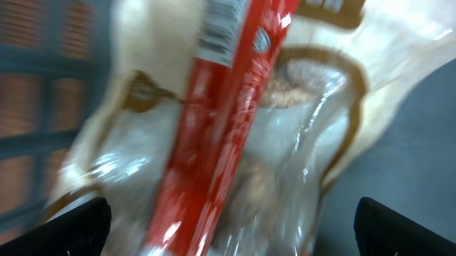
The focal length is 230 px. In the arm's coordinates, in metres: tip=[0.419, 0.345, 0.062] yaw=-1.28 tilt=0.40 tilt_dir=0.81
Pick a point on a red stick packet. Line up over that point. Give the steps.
Red stick packet: pixel (246, 23)
Where the gripper would land: (232, 196)
Offset right in the image ≈ 0.007 m
Offset up in the image ≈ 0.073 m
Image right, in the arm's axes = (cos(yaw), sin(yaw)) = (cos(-1.28), sin(-1.28)) = (0.287, -0.958)
Image up, in the arm's axes = (-sin(yaw), cos(yaw)) = (0.958, 0.287)
Move = offset right × image right + offset up × image up = 0.007 × (0.287, -0.958) + 0.073 × (0.958, 0.287) = (0.072, 0.014) m
Target = tip + move = (0.419, 0.345) + (0.072, 0.014) = (0.491, 0.359) m
Length of the move = √(0.072² + 0.014²) = 0.073 m
Already lined up (within 0.02 m)? 0.073 ≥ 0.02, so no
